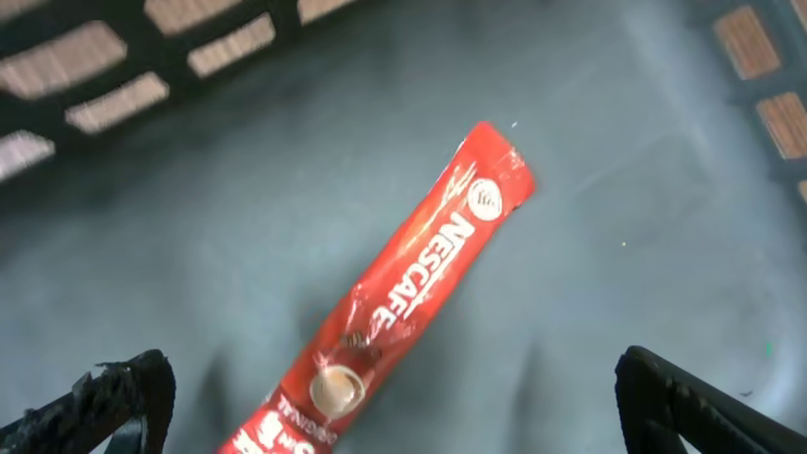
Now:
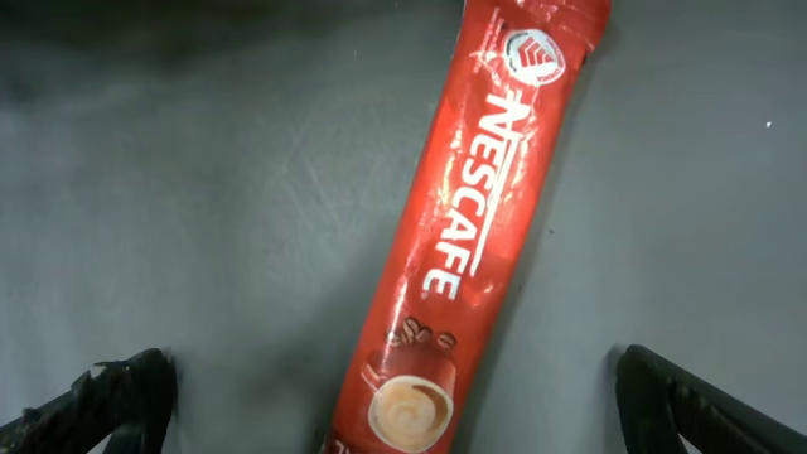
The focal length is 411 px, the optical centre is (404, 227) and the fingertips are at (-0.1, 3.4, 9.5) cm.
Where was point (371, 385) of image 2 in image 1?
[319, 365]
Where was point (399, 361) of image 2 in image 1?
[342, 355]
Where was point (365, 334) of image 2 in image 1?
[321, 334]
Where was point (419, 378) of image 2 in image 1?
[351, 371]
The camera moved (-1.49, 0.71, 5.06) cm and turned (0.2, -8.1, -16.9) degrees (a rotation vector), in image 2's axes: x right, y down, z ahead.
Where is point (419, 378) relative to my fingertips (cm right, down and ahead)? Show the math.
Match in image 1: (351, 371)
Lens distortion: small
Without the rotation = (351, 371) rotated by (-0.2, 8.1, 16.9) degrees = (369, 358)
Parallax in x = 369 − 419 = -50 px
Pixels from centre = 369 − 404 = -35 px
Depth = (focal length × move right − pixels from centre × move ahead) ÷ parallax = (411 × (-1.49) − (-35) × 5.06) ÷ (-50) = (-612.39 − (-177.1)) ÷ (-50) = -435.29 ÷ (-50) = 8.7 cm
Right of the camera = (x − centre x) × depth ÷ focal length = (419 − 404) × 8.7 ÷ 411 = 0.3 cm
Down from the camera = (y − centre y) × depth ÷ focal length = (378 − 227) × 8.7 ÷ 411 = 3.2 cm
Offset = (right, down, depth) − fingertips = (0.3, 3.2, 8.7) − (-0.1, 3.4, 9.5) = (0.4, -0.2, -0.8) cm
Is that point where the fingertips would close? yes
